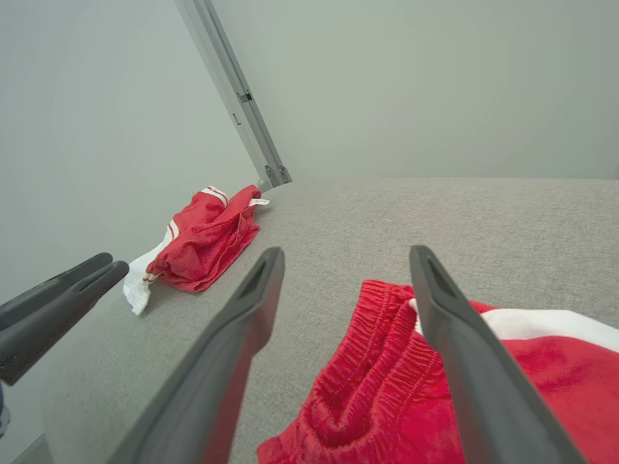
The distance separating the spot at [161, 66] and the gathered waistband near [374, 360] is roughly 893 millimeters.
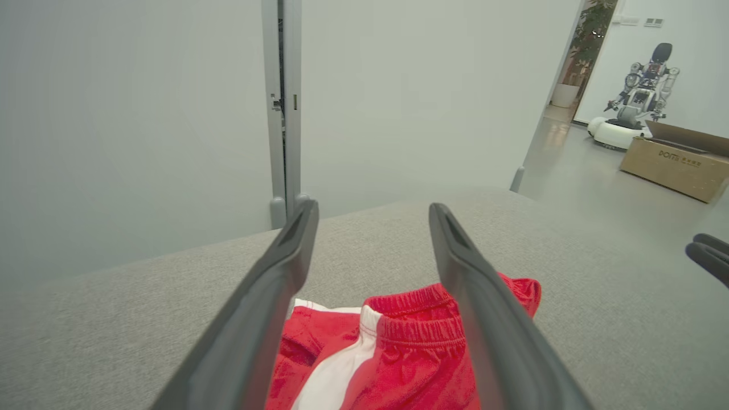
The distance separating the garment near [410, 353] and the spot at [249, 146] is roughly 580 millimeters.
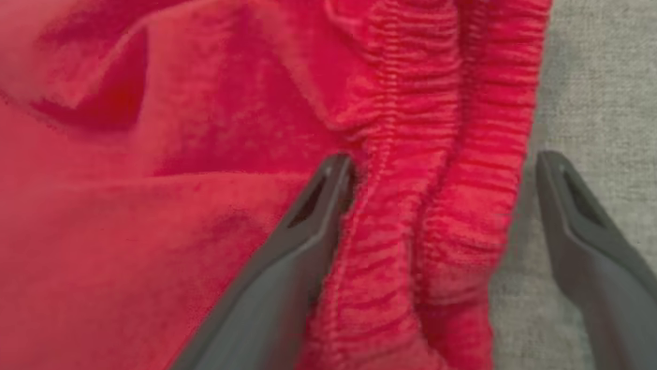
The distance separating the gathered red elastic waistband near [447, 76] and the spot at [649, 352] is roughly 61 millimeters.
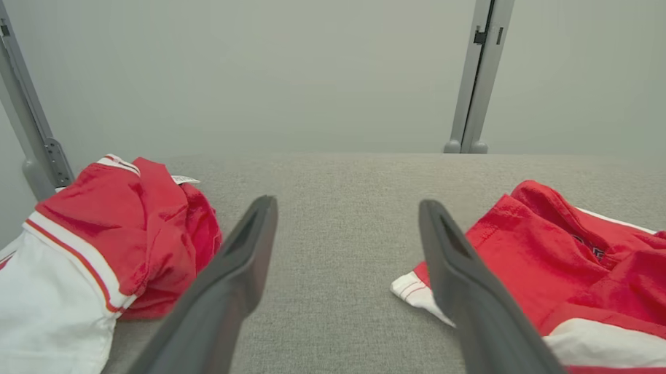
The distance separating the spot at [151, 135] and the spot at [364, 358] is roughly 794 millimeters.
